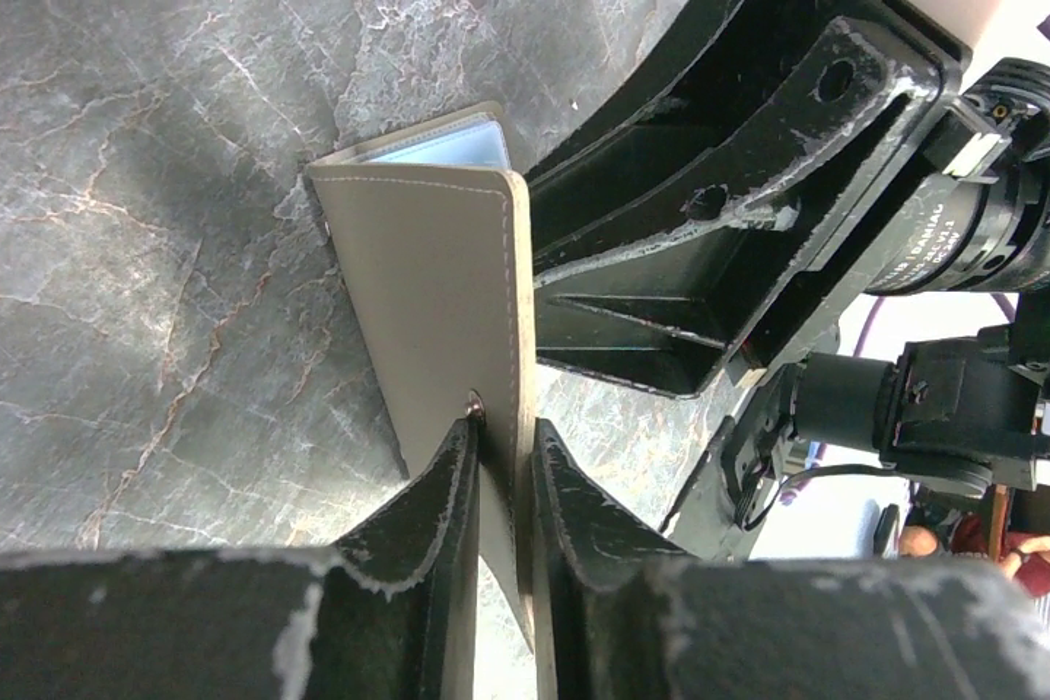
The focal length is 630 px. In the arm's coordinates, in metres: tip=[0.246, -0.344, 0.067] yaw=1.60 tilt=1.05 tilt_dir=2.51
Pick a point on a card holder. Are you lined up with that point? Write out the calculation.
Card holder: at (439, 277)
Where the gripper would land if lowered vertically: (400, 406)
Offset right in the image ≈ -0.020 m (measured in the arm's xy plane; from this camera angle, the point appears right of the landing spot)
Offset up in the image ≈ 0.037 m
Image right, in the arm's axes = (cos(yaw), sin(yaw)) = (cos(1.60), sin(1.60)) = (-0.029, 1.000)
Image up, in the arm's axes = (-sin(yaw), cos(yaw)) = (-1.000, -0.029)
Move = offset right × image right + offset up × image up = -0.020 × (-0.029, 1.000) + 0.037 × (-1.000, -0.029) = (-0.036, -0.021) m
Goal = tip + move = (0.246, -0.344) + (-0.036, -0.021) = (0.210, -0.365) m
Length of the move = √((-0.036)² + (-0.021)²) = 0.042 m
Lined up (within 0.02 m)? 0.042 ≥ 0.02, so no
